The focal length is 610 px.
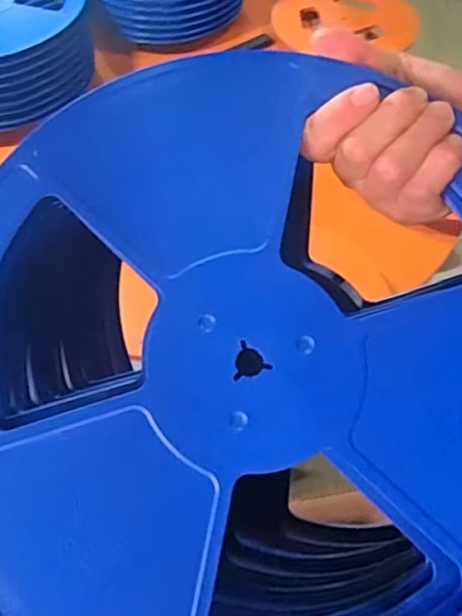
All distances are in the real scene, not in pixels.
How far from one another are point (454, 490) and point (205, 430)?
112 millimetres

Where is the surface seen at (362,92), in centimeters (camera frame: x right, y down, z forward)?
(6.5, -10.8, 29.7)

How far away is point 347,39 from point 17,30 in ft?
2.209

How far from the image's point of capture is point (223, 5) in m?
1.046

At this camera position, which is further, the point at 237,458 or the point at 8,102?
the point at 8,102

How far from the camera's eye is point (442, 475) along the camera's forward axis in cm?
29.0

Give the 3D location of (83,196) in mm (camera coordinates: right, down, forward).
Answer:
(-78, -59, 309)

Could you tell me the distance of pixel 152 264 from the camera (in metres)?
0.309

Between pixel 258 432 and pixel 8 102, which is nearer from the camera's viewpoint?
pixel 258 432

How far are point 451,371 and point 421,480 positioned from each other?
1.99 inches

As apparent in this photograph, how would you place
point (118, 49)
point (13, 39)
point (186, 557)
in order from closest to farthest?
1. point (186, 557)
2. point (13, 39)
3. point (118, 49)

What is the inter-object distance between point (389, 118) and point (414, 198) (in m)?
0.041

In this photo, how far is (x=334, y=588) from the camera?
0.358 metres

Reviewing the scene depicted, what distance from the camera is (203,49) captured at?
1.095 meters

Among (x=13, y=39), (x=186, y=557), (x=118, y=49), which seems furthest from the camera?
(x=118, y=49)

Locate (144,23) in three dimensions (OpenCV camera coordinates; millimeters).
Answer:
(-148, -493, 988)

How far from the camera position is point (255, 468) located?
0.290 metres

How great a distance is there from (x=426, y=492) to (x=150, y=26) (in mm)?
939

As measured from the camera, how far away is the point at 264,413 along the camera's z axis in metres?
0.293

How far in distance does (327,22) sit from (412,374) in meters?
1.043

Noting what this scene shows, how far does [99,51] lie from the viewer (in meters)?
0.986

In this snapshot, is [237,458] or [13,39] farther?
[13,39]

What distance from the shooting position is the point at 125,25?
97.2 centimetres
